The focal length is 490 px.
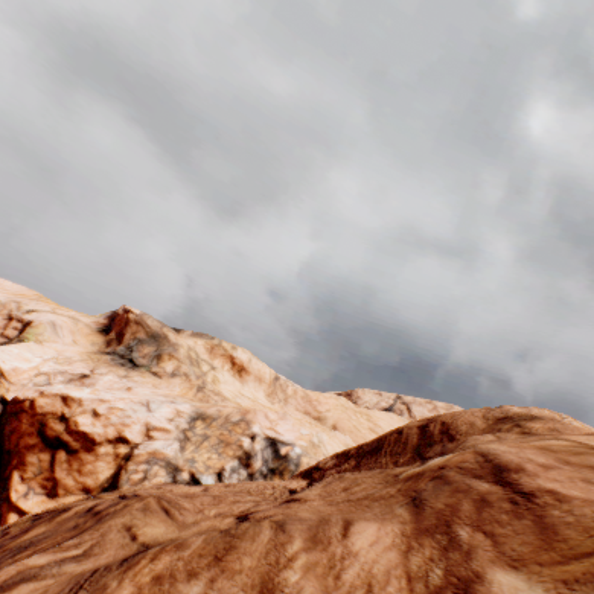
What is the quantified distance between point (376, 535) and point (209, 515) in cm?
354

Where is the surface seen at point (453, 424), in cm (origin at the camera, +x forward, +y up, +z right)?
(1298, -350, 413)

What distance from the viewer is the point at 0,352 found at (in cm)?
2895

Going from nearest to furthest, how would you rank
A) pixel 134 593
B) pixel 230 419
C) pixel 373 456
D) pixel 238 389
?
1. pixel 134 593
2. pixel 373 456
3. pixel 230 419
4. pixel 238 389

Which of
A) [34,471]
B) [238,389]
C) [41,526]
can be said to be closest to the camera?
[41,526]

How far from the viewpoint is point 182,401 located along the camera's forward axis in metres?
30.5

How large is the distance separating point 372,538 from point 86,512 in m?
6.18

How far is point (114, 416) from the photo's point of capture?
80.0 ft

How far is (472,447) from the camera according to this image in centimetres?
982

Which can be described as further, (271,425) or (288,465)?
(271,425)

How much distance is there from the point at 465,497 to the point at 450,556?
4.79ft

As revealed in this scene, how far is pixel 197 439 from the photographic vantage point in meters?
25.6

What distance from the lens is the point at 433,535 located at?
20.7 feet

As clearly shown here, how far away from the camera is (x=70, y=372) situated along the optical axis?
103ft

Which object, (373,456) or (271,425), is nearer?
(373,456)

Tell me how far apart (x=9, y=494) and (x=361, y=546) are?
22.9m

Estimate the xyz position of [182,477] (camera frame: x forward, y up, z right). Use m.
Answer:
(23.40, -9.27, -5.87)

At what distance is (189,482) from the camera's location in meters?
23.2

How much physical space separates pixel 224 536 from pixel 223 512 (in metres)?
2.88

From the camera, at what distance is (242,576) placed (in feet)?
17.0

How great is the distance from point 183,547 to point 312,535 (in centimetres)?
167

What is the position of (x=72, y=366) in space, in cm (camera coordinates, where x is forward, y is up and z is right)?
(3268, -502, -1573)

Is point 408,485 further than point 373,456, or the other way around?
point 373,456
